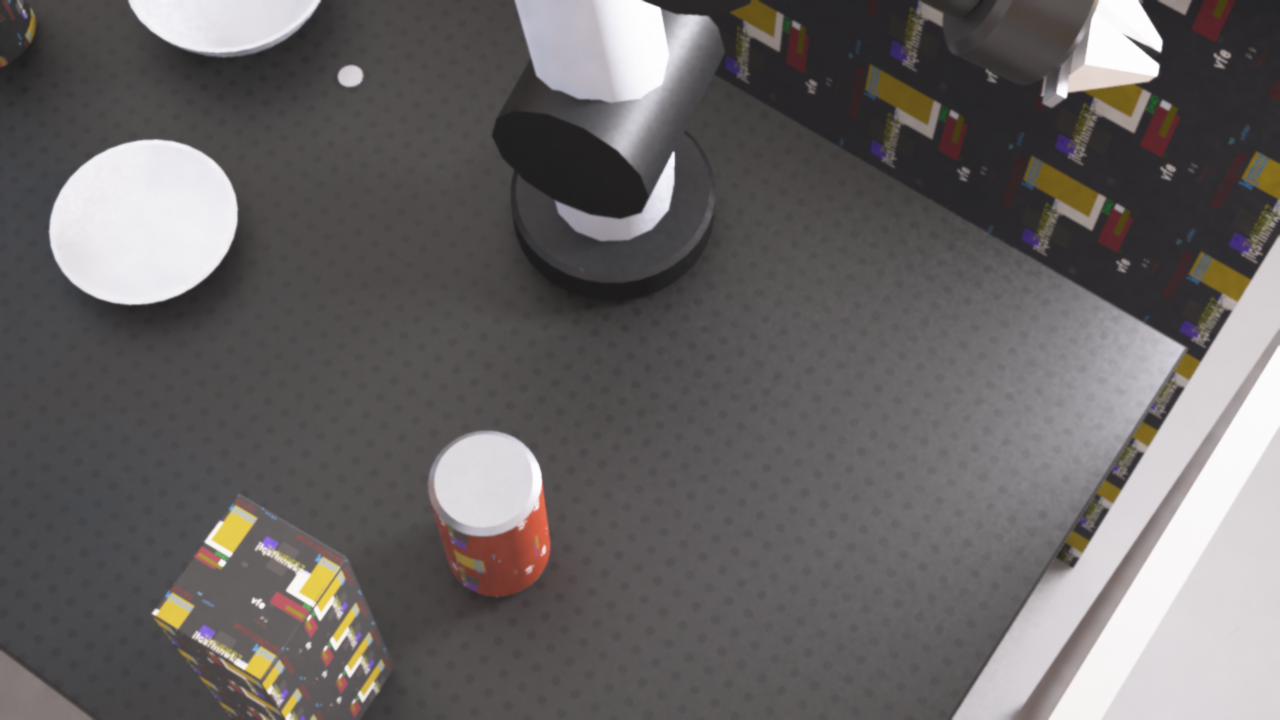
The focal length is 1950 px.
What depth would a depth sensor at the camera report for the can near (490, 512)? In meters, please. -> 1.13 meters
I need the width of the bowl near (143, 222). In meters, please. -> 0.13 meters
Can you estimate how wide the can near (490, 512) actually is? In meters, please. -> 0.06 meters
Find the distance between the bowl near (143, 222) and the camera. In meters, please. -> 1.34 meters
